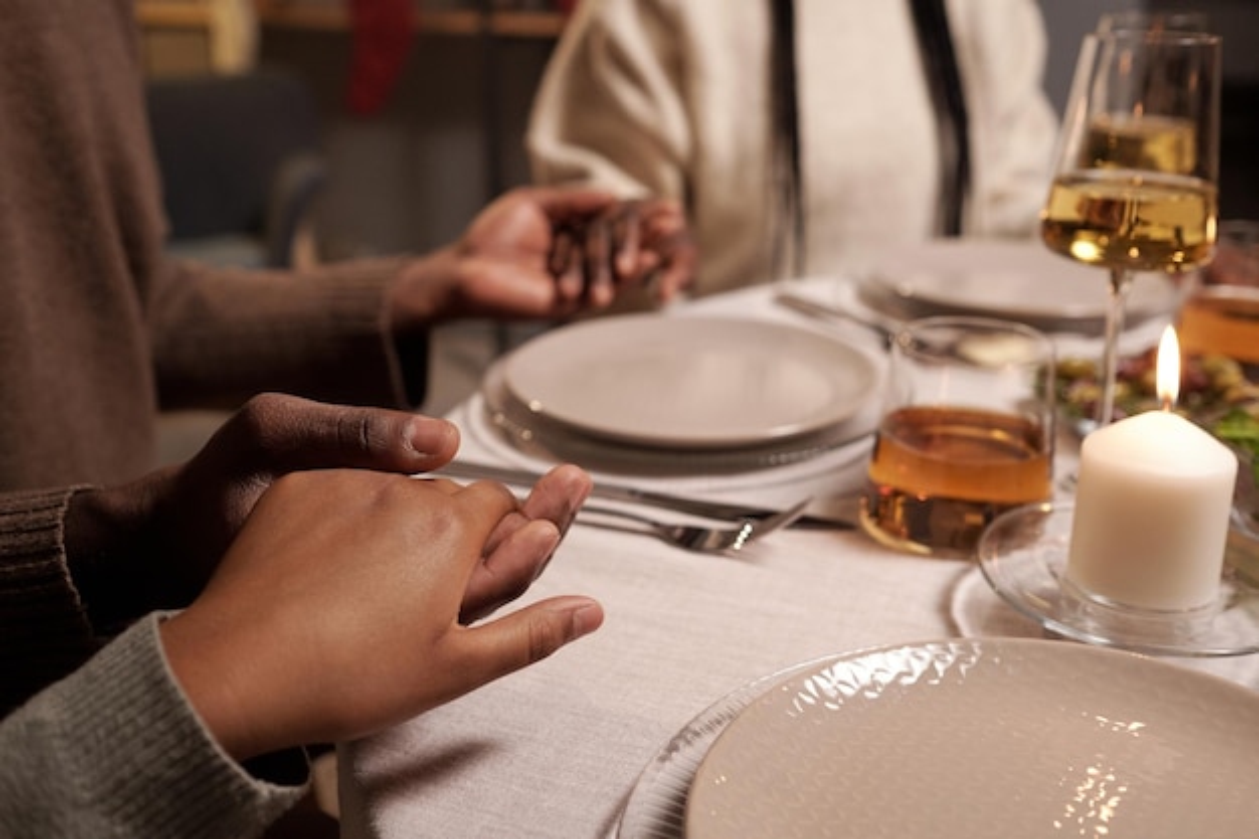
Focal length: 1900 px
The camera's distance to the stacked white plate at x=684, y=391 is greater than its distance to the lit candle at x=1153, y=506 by 23.4 cm.
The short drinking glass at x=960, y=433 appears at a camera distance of 89.3 cm.
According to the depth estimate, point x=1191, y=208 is 88.8 cm from the camera.
